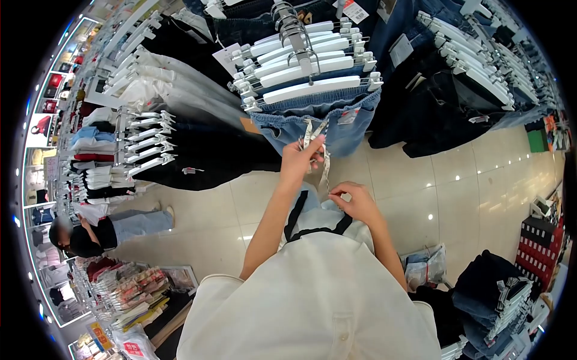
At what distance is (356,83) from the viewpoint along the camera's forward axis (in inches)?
12.23

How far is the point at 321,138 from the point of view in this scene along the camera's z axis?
0.396m

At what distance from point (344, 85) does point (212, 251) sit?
1935 millimetres

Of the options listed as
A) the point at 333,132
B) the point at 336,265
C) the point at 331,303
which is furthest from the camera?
the point at 333,132

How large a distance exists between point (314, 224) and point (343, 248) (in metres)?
0.156

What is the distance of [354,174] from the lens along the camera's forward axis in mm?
1527

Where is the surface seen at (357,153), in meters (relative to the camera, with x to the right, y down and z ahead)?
(0.501, -0.324, 1.456)

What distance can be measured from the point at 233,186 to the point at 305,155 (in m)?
1.358

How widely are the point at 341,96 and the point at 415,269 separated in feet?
4.992

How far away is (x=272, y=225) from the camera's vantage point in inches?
15.50

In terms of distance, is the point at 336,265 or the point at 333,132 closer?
the point at 336,265

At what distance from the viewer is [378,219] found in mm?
397

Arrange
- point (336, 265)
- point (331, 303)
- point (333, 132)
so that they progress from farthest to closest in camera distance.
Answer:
point (333, 132) > point (336, 265) > point (331, 303)

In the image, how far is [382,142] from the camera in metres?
1.106

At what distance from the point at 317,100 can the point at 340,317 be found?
1.368 feet

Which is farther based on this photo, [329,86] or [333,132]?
[333,132]

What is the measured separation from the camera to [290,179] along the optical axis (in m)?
0.389

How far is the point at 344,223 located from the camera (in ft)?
1.552

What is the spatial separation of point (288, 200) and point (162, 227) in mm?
2164

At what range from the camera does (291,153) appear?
0.393 meters

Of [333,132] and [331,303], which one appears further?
[333,132]

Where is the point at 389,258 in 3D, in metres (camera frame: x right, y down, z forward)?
(0.218, 0.158, 0.376)

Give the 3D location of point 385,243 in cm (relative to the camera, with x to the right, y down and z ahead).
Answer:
(20.9, 12.3, 38.8)
